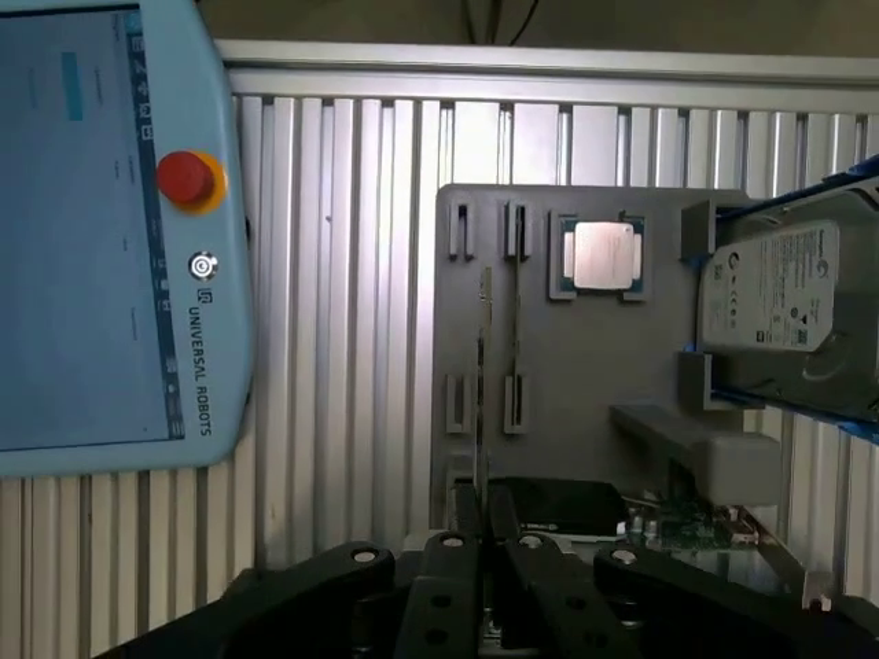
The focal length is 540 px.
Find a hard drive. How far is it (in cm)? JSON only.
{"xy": [791, 295], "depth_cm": 25.9}
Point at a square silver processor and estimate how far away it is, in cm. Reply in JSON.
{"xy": [604, 256], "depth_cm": 34.0}
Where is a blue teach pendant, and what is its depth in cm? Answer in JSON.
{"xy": [110, 234], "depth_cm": 32.5}
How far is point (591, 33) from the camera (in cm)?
119.9
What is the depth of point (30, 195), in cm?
32.6
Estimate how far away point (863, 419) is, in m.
0.221
